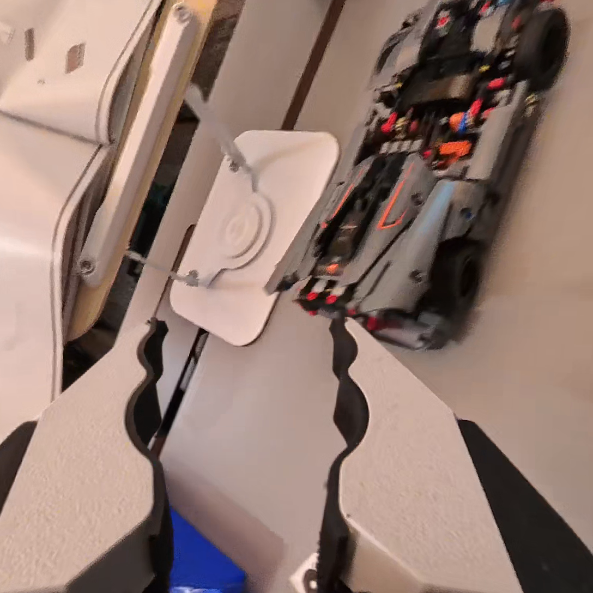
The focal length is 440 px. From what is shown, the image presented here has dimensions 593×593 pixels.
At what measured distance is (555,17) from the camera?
1.100ft

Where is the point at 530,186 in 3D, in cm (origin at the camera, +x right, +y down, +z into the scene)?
(15.8, -7.0, 34.3)

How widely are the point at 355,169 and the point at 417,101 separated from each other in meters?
0.07

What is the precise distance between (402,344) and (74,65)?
30.5 centimetres

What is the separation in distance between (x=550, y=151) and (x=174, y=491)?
0.45 meters

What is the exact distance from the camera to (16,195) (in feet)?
0.98

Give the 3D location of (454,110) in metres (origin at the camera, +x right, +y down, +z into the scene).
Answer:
(0.110, -0.128, 0.363)

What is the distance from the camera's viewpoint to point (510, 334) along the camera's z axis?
0.31 metres

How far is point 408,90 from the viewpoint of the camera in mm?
376

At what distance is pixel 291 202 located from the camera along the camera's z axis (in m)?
0.47

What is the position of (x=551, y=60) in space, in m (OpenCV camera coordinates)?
(0.167, -0.152, 0.349)

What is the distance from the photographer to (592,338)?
0.947 feet

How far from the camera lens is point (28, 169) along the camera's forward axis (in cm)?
30.7

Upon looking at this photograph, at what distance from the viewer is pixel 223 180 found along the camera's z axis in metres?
0.55

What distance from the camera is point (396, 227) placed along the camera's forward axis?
29.4 cm
